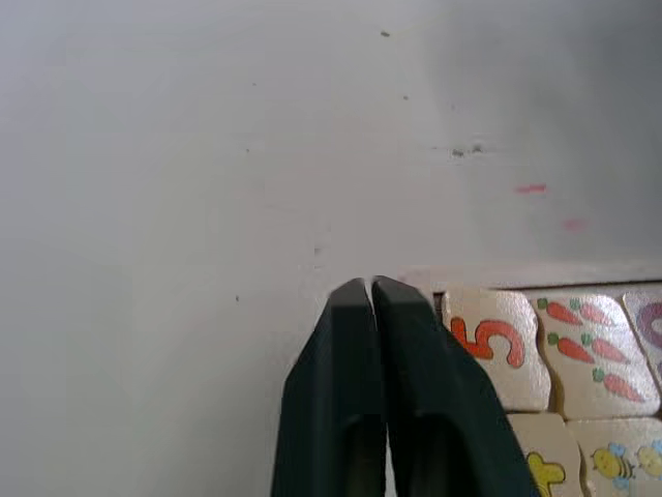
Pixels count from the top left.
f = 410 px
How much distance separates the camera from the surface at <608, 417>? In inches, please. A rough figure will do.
Roughly 4 in from the viewpoint.

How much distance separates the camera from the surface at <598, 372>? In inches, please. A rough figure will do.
Roughly 5 in from the viewpoint.

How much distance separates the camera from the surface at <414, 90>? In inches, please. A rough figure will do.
Roughly 7 in from the viewpoint.

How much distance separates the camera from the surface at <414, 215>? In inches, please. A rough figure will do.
Roughly 6 in from the viewpoint.

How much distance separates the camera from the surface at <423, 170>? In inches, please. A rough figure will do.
Roughly 6 in from the viewpoint.

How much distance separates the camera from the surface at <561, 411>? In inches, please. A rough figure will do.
Roughly 4 in from the viewpoint.

